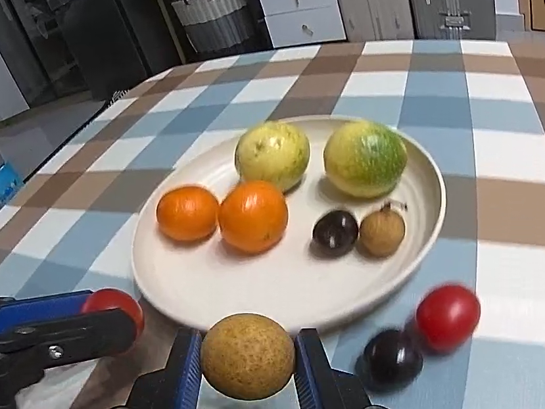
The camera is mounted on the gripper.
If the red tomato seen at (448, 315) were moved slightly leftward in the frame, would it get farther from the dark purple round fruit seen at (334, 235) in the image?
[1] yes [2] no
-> 2
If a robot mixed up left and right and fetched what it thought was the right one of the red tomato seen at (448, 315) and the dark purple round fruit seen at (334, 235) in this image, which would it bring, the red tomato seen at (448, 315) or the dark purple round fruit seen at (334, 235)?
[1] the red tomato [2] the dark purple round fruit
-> 2
